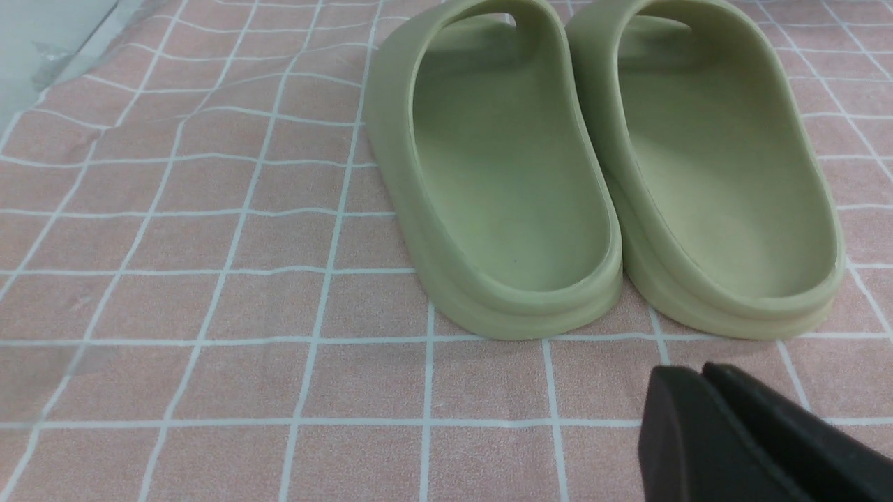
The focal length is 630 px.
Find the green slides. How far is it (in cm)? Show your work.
Pixel: (595, 177)
Edges: (380, 170), (819, 168)
Size in the image = sqrt((819 - 380)^2 + (170 - 168)^2) = 439 px
True size ≈ 20.1 cm
Depth = focal length * true size / size in the image = 630 * 20.1 / 439 = 28.8 cm
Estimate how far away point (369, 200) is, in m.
0.324
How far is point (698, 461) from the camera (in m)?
0.087
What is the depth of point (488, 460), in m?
0.224
